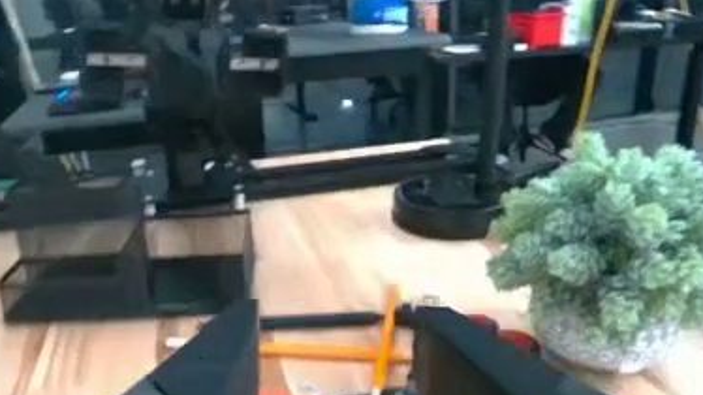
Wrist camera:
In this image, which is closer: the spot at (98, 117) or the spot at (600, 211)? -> the spot at (600, 211)
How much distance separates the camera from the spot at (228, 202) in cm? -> about 72cm
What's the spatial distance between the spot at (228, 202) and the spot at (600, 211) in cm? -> about 46cm
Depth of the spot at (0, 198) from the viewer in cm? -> about 73cm
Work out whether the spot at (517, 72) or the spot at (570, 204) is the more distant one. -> the spot at (517, 72)
